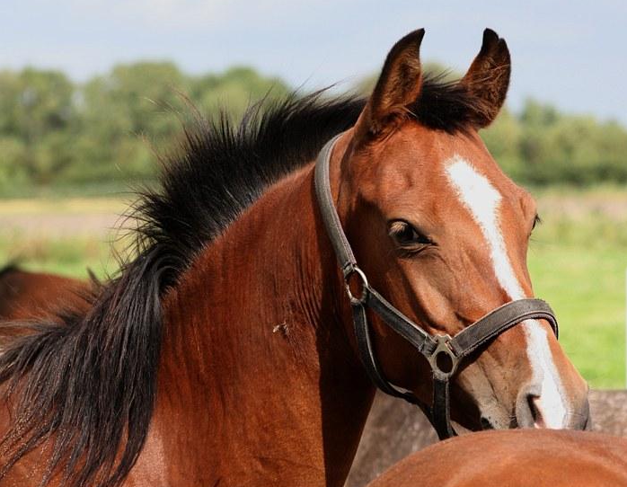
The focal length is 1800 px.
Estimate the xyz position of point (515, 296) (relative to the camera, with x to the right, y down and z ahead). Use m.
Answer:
(0.49, 0.13, 4.38)

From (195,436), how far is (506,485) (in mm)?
2192

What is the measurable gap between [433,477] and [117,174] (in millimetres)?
3517

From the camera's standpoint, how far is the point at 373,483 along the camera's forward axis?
3.57m

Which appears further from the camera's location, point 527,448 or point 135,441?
point 135,441

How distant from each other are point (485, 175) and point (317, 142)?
112cm

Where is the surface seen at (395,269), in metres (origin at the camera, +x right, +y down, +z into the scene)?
(0.21, 0.07, 4.64)

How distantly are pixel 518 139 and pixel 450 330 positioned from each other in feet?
233

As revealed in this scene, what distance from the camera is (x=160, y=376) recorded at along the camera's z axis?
5331mm

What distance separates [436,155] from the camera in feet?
15.5

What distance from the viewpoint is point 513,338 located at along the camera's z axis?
4325mm

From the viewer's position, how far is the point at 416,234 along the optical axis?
4.54 metres

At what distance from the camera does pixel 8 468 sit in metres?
5.04

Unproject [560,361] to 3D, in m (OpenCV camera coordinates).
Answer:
(0.58, 0.28, 4.24)

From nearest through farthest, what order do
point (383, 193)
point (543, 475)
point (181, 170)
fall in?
1. point (543, 475)
2. point (383, 193)
3. point (181, 170)

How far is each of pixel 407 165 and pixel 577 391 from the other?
0.84 meters

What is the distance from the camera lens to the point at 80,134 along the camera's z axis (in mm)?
74181

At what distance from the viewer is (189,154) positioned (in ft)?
19.0

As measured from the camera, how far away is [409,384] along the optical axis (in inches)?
190

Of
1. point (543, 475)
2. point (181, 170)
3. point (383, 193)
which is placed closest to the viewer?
point (543, 475)

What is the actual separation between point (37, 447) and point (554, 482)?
2.41m

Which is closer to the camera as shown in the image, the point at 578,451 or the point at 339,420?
the point at 578,451

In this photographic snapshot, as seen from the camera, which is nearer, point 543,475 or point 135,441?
point 543,475
